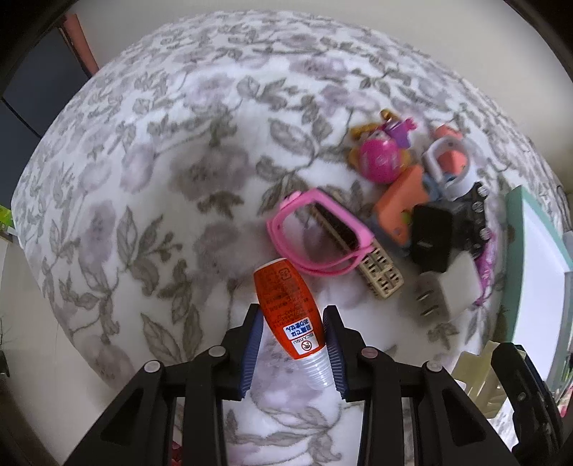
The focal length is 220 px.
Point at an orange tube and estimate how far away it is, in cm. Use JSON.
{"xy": [286, 305], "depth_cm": 10.8}
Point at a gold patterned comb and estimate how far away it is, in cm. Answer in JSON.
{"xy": [379, 276], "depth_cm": 13.3}
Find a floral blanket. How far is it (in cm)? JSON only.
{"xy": [161, 179], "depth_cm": 16.1}
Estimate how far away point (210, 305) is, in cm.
14.1
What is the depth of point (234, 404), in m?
0.124
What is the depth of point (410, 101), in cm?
19.2
